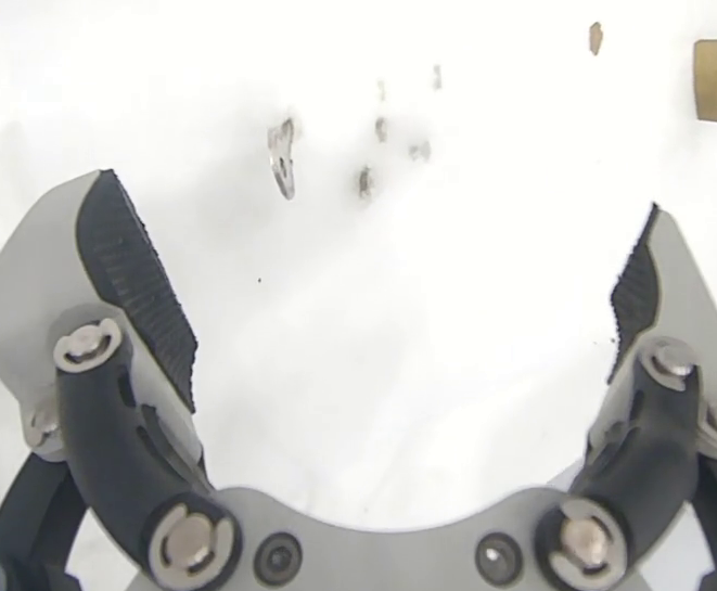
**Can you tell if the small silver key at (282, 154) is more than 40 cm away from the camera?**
Nope

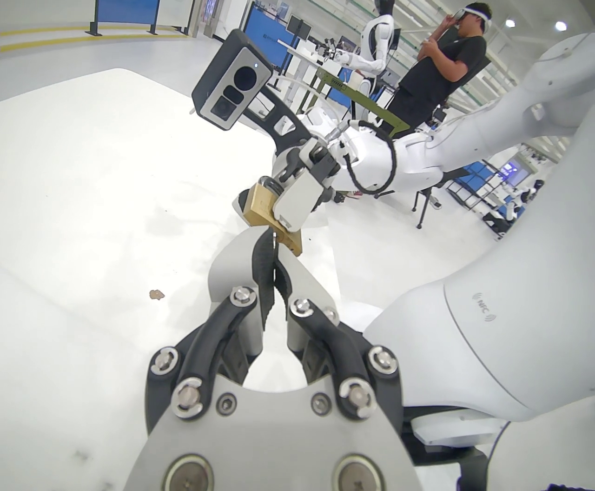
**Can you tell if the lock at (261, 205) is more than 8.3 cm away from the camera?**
Yep

